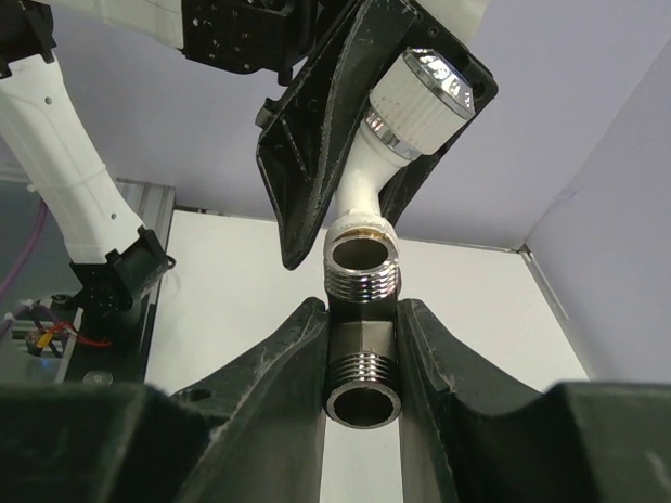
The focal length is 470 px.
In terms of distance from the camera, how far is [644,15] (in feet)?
2.181

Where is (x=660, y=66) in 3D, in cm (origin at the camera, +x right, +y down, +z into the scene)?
(52.5, -29.9, 70.8)

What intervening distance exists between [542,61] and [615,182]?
25.8cm

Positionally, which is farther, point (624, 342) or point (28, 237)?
point (624, 342)

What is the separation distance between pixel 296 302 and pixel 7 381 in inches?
14.11

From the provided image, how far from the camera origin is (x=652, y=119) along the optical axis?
719 mm

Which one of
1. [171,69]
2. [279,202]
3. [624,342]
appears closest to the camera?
[279,202]

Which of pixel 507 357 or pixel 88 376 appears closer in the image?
pixel 88 376

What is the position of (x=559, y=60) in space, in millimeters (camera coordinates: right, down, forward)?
(353, -301, 705)

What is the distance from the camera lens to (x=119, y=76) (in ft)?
2.204

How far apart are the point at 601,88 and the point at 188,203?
0.732 meters

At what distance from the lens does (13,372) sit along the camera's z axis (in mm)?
535

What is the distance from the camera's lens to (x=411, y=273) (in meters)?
0.846

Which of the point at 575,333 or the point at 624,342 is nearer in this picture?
the point at 624,342

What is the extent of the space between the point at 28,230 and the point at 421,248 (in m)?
0.638

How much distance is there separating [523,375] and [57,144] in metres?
0.698

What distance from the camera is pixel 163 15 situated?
0.315 metres

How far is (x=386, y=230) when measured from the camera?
5.30 inches

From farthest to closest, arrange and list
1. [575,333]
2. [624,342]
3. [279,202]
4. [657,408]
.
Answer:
1. [575,333]
2. [624,342]
3. [279,202]
4. [657,408]

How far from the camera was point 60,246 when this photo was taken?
678 mm

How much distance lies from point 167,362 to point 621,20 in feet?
2.651

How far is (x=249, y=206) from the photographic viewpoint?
0.855m

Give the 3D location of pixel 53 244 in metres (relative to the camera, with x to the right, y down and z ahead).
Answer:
(-0.390, -0.010, 0.677)
